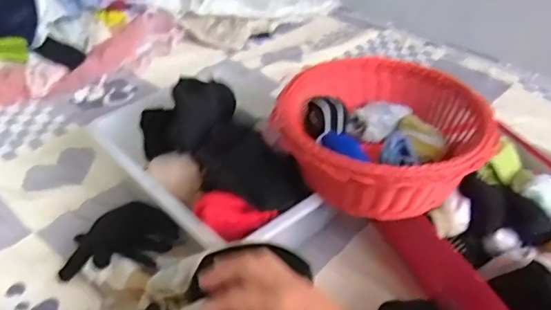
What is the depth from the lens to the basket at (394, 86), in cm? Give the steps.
Opposite edges: (269, 126), (497, 126)
Physical size across the view ≈ 31.7 cm
Size in the image = 497 - 269 = 228 px
Focal length ≈ 510 px
Distance = focal length * physical size / size in the image = 510 * 31.7 / 228 = 70.9 cm
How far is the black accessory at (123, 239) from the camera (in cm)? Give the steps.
Opposite edges: (58, 276), (179, 228)
Physical size across the view ≈ 18.1 cm
Size in the image = sqrt((179 - 58)^2 + (276 - 228)^2) = 130 px
Distance = focal length * physical size / size in the image = 510 * 18.1 / 130 = 71.0 cm
